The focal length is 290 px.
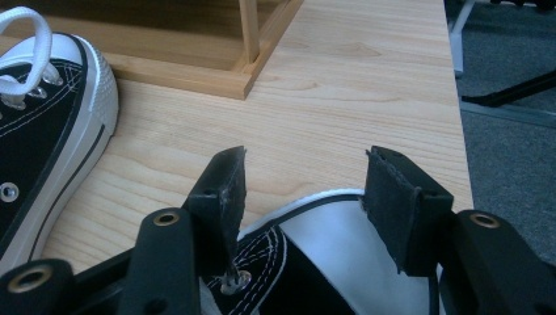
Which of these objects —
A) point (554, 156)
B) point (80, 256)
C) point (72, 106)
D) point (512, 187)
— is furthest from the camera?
point (554, 156)

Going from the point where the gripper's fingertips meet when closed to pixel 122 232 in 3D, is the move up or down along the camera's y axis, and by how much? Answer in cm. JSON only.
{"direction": "down", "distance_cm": 3.4}

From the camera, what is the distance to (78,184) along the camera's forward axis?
168mm

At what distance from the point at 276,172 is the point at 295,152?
20mm

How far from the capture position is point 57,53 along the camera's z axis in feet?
0.62

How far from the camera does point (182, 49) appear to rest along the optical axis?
0.26m

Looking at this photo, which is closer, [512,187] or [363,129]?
[363,129]

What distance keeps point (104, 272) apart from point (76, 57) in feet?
0.60

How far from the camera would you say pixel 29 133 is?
0.14 m

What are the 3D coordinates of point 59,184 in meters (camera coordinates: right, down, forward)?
(-0.116, 0.015, 0.150)

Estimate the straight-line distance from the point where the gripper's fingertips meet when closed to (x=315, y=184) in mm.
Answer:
59

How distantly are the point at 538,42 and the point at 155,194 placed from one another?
1814 mm

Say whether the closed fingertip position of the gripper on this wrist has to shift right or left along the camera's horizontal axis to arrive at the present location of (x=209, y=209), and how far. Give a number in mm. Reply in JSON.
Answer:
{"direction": "left", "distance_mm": 26}

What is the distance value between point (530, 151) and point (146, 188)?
3.876 feet

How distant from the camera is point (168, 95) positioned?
229 millimetres

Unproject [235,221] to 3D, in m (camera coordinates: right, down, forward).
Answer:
(-0.013, 0.019, 0.085)

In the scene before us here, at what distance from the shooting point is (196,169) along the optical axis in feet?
0.59

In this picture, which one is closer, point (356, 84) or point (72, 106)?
point (72, 106)

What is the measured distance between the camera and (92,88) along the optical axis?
181 millimetres

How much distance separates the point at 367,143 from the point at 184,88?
5.87 inches

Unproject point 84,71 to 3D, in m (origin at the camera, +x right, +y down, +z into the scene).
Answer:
(-0.125, -0.055, 0.183)

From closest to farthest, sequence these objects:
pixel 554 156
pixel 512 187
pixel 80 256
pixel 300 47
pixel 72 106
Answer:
pixel 80 256, pixel 72 106, pixel 300 47, pixel 512 187, pixel 554 156

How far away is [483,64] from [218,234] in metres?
1.50

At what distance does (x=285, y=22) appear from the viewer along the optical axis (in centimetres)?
29.4

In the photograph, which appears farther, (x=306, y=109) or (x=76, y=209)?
(x=306, y=109)

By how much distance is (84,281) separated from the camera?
61 mm

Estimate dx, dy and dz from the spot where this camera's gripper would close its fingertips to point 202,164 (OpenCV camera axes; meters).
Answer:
(-0.056, -0.002, 0.069)
